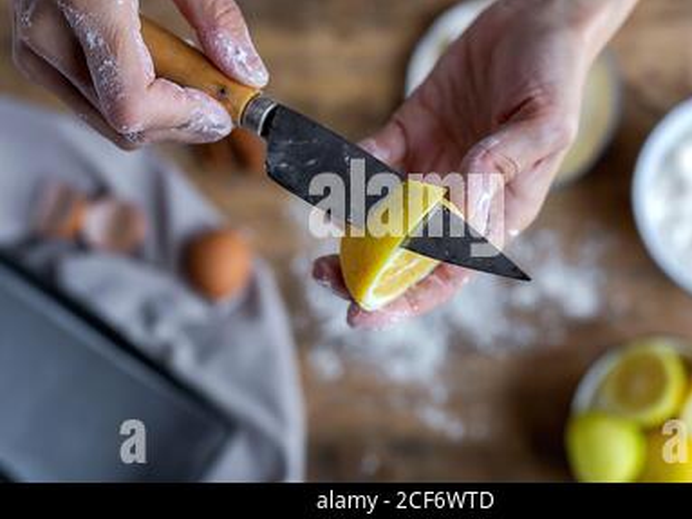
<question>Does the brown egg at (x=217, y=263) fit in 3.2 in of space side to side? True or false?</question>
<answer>True</answer>
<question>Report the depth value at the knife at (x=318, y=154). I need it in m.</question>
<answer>0.785 m</answer>
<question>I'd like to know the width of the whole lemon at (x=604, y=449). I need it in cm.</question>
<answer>5.2 cm</answer>
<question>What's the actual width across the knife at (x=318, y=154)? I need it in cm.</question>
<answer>3.6 cm</answer>
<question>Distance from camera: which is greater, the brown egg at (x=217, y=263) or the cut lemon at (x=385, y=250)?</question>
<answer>The brown egg</answer>
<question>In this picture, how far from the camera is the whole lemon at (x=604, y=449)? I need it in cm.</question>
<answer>94.6 cm</answer>
